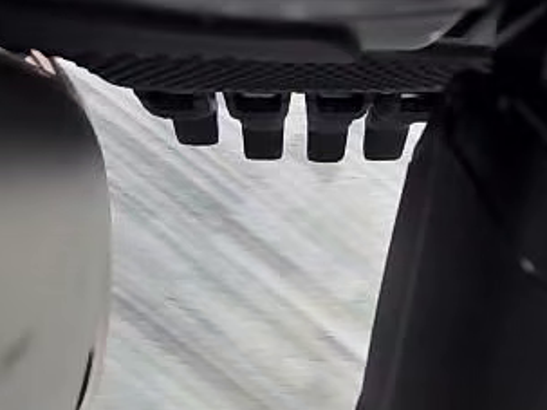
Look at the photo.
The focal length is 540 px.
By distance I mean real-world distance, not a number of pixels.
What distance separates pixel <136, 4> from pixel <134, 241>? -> ~55.7 centimetres.
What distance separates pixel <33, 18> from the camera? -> ~5.5 centimetres.
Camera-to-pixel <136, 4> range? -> ~5.2 centimetres.
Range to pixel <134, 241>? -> ~58.9 centimetres.
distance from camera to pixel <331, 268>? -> ~62.2 centimetres.
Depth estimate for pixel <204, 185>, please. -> ~60.8 centimetres.
